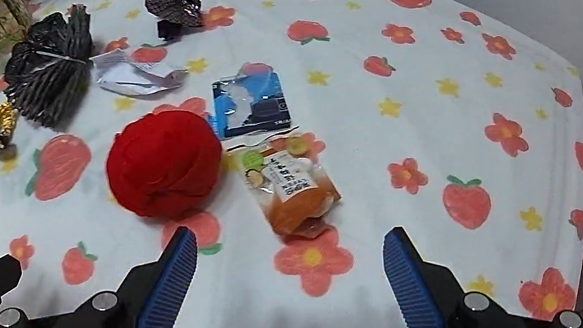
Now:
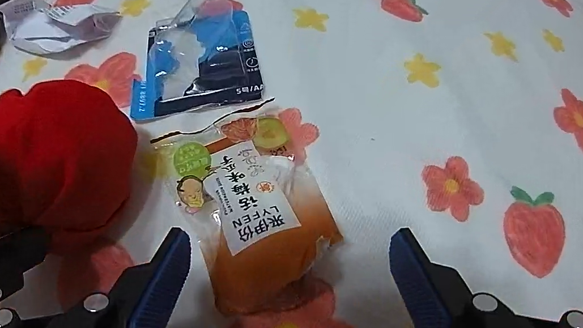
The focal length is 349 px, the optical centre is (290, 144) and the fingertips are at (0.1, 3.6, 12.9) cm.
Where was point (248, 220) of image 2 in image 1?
[290, 185]
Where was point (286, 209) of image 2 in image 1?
[310, 180]
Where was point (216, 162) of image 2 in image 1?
[267, 161]
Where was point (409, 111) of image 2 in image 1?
[380, 133]
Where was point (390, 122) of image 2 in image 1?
[368, 139]
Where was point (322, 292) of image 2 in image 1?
[330, 230]
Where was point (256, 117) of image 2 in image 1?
[289, 137]
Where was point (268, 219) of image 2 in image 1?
[301, 184]
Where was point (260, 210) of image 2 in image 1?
[296, 180]
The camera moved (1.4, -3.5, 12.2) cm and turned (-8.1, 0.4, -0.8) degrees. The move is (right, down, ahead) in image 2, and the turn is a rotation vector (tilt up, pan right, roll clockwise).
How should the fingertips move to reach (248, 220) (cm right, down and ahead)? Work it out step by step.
Same point in image 1: (290, 185)
Lens distortion: small
Without the rotation = (290, 185) rotated by (8.1, -0.4, 0.8) degrees = (287, 135)
Disparity in y = 135 - 220 = -85 px
Pixels from centre = 135 - 144 = -9 px
Depth = (focal length × move down - pixels from centre × move ahead) / disparity = (349 × (-3.5) - (-9) × 12.2) / (-85) = (-1221.5 - (-109.8)) / (-85) = -1111.7 / (-85) = 13.1 cm
Right of the camera = (x - centre x) × depth / focal length = (248 - 290) × 13.1 / 349 = -1.6 cm
Down from the camera = (y - centre y) × depth / focal length = (220 - 144) × 13.1 / 349 = 2.9 cm
Offset = (right, down, depth) - fingertips = (-1.6, 2.9, 13.1) - (0.1, 3.6, 12.9) = (-1.7, -0.7, 0.2) cm
Between the fingers? yes
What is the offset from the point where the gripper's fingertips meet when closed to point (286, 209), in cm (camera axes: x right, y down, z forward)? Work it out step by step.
Same point in image 1: (310, 180)
Lens distortion: small
Without the rotation = (310, 180) rotated by (8.1, -0.4, 0.8) degrees = (307, 131)
Disparity in y = 131 - 209 = -78 px
Pixels from centre = 131 - 144 = -13 px
Depth = (focal length × move down - pixels from centre × move ahead) / disparity = (349 × (-3.5) - (-13) × 12.2) / (-78) = (-1221.5 - (-158.6)) / (-78) = -1062.9 / (-78) = 13.6 cm
Right of the camera = (x - centre x) × depth / focal length = (286 - 290) × 13.6 / 349 = -0.2 cm
Down from the camera = (y - centre y) × depth / focal length = (209 - 144) × 13.6 / 349 = 2.5 cm
Offset = (right, down, depth) - fingertips = (-0.2, 2.5, 13.6) - (0.1, 3.6, 12.9) = (-0.3, -1.1, 0.7) cm
Between the fingers? maybe
